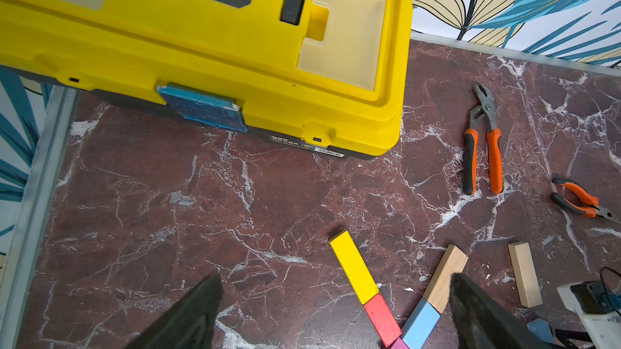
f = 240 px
TCP approach distance the yellow toolbox seen at x=217, y=33: 0.140 m
lateral correction for the yellow toolbox seen at x=217, y=33: left
Vertical direction from the gripper axis to the yellow toolbox seen at x=217, y=33 in wrist view: up
